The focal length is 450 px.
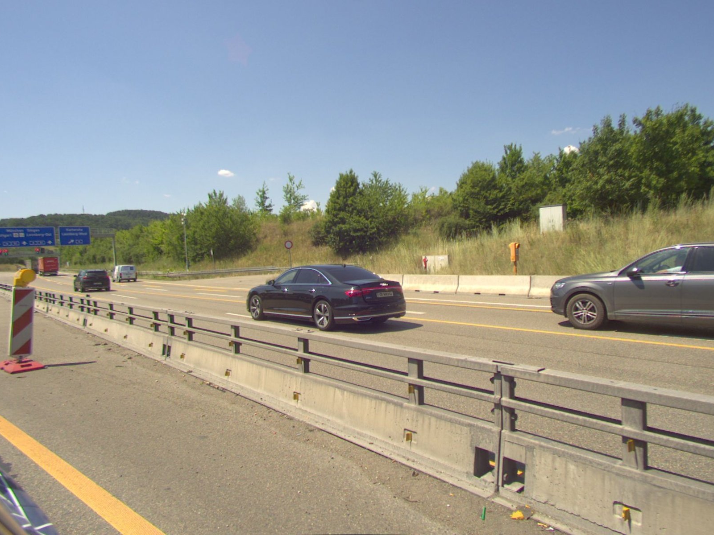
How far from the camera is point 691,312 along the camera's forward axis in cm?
786

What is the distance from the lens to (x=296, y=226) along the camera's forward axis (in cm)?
6029

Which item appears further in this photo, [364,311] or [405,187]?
[405,187]

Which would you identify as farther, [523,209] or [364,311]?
[523,209]

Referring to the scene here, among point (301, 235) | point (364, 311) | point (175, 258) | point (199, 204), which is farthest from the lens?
point (175, 258)

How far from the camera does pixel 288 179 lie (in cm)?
6982

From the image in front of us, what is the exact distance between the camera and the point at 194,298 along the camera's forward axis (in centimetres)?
2104

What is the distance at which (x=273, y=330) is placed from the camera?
10.3m

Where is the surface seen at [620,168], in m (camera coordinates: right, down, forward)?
(12.52, -4.58, 21.07)

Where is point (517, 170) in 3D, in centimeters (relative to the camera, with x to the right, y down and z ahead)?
(1475, -868, 4081)

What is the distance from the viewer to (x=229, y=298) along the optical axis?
20.2 m

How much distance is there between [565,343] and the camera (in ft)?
25.4

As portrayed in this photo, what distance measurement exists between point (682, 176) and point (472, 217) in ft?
73.2

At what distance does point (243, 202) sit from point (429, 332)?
200 ft

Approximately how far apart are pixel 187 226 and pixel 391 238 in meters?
33.9

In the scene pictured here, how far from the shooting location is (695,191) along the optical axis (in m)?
32.9

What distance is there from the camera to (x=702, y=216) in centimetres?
1841

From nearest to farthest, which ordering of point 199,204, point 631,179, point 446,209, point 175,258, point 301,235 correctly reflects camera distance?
point 631,179 < point 446,209 < point 301,235 < point 199,204 < point 175,258

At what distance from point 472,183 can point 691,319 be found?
3498 centimetres

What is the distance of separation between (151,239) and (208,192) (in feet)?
64.9

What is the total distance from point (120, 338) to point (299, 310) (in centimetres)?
385

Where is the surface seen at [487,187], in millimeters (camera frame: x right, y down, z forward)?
(12150, -7282, 41231)

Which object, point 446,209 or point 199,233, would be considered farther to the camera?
point 199,233
